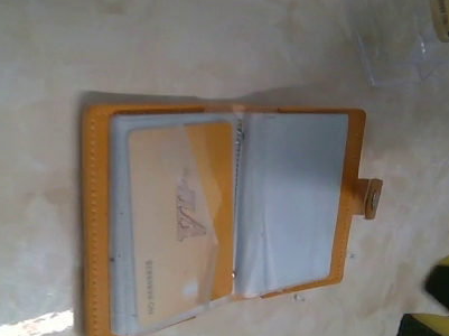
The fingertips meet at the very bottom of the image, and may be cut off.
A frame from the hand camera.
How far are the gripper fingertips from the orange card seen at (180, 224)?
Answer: About 4.0 inches.
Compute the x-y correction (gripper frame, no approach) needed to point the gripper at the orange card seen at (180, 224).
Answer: 0.2 inches left, 1.4 inches down.
